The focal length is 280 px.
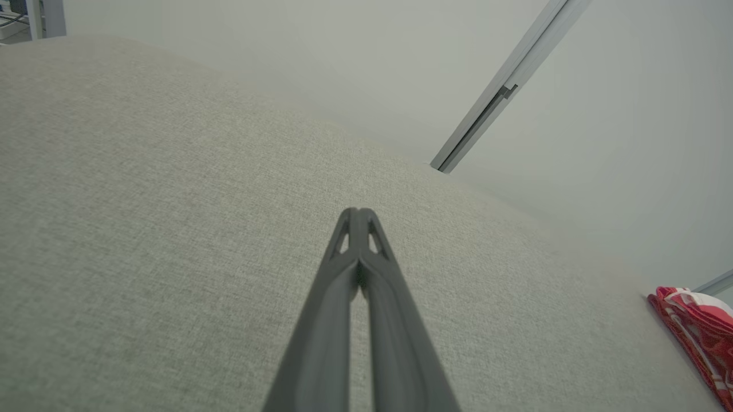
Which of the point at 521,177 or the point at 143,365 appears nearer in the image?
the point at 143,365

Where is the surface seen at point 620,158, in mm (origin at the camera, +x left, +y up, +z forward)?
(-646, 98, 692)

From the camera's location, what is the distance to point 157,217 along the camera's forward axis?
18.1cm

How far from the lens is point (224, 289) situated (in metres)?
0.167

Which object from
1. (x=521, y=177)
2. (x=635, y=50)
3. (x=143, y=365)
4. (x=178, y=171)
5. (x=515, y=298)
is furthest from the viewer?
(x=521, y=177)

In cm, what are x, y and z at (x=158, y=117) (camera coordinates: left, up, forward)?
(18.5, 7.3, 24.9)

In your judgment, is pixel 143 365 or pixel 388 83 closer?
pixel 143 365

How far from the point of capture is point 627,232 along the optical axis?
2.690 ft

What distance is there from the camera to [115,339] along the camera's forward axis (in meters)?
0.131

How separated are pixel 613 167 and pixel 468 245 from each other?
0.681m

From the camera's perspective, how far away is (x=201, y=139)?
0.819 ft

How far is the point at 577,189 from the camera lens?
755 millimetres

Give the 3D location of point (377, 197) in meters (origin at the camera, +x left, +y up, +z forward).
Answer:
(-0.013, 0.000, 0.293)

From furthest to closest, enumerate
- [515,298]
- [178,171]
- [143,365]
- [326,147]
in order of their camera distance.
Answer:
[326,147] > [515,298] > [178,171] > [143,365]

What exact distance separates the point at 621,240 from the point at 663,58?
540 millimetres

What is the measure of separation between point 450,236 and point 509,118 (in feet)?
1.648

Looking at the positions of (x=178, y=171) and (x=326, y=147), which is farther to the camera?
(x=326, y=147)

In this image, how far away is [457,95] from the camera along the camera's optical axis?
2.117 feet

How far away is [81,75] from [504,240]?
1.576 ft

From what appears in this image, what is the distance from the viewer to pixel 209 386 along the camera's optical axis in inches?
5.31

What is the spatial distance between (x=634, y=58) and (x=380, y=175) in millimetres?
648

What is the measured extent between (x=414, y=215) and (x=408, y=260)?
0.223ft

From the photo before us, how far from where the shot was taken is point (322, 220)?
0.236 metres
